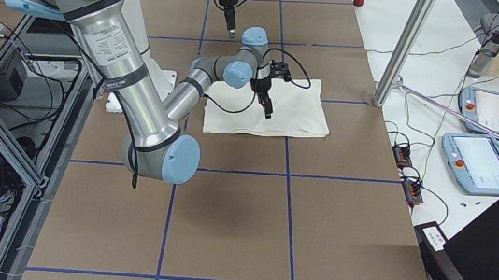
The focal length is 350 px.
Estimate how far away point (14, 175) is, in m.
2.028
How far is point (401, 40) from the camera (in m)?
1.196
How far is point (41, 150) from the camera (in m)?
2.209
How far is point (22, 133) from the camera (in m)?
2.311
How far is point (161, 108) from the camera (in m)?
0.754
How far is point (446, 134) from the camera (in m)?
1.453
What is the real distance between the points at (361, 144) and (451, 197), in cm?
39.4
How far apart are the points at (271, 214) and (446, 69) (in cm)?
132.4
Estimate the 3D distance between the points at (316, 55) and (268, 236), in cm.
99.1
